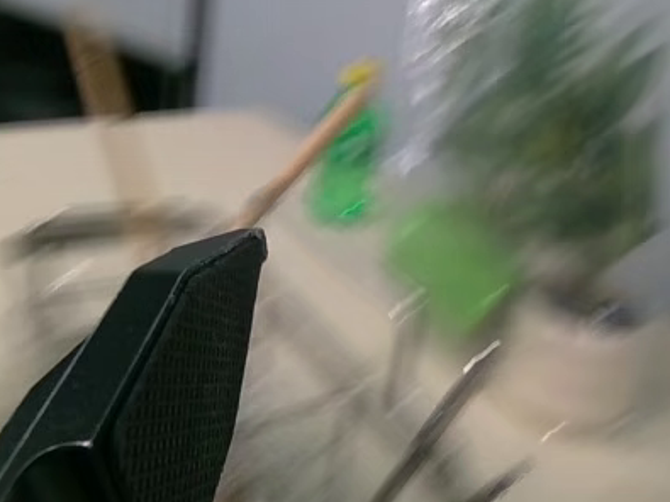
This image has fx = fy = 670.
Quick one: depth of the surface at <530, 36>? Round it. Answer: ~37 cm.
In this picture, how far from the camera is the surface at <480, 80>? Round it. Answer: ~39 cm.
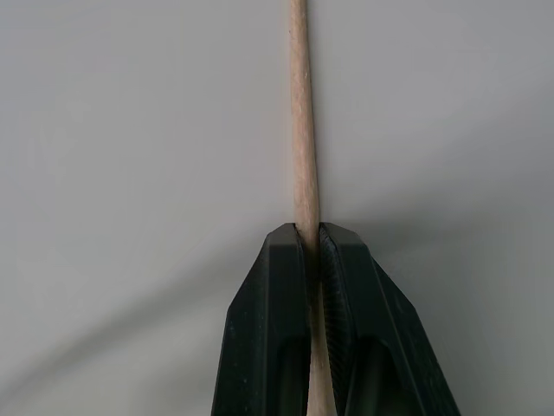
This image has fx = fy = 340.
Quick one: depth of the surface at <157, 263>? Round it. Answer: ~10 cm.
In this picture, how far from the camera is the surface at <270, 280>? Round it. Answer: ~7 cm.
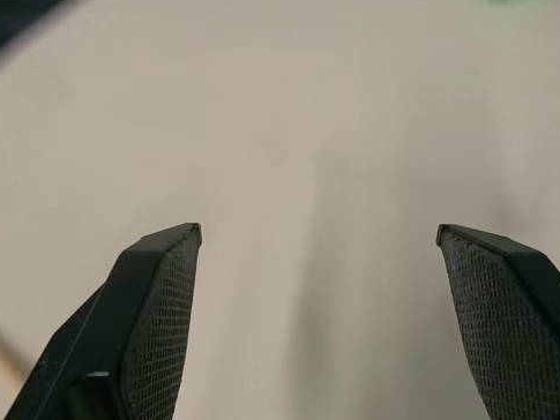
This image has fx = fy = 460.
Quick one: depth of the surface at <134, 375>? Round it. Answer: ~6 cm.
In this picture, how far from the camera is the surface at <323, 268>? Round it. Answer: ~21 cm.
